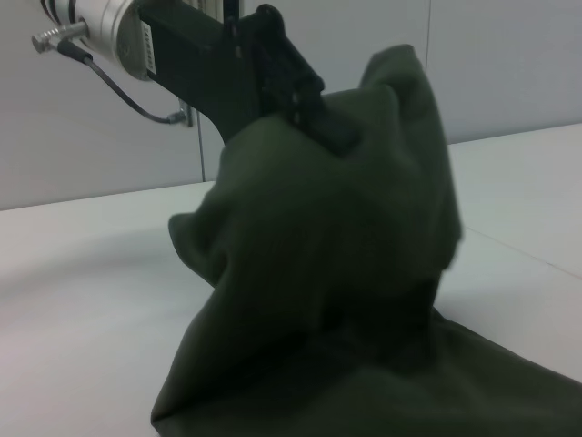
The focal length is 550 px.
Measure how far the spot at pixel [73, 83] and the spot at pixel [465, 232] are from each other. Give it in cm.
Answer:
50.4 cm
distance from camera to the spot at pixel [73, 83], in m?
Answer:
0.692 m
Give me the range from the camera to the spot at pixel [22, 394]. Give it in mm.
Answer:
359 mm
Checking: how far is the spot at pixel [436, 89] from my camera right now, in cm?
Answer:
93.8 cm
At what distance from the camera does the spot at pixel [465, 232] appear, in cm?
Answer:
59.1 cm
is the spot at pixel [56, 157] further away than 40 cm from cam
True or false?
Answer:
true
